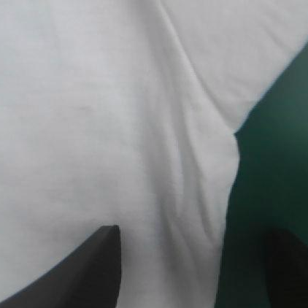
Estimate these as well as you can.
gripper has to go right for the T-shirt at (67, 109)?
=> No.
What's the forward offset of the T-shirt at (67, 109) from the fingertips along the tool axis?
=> About 0.6in.
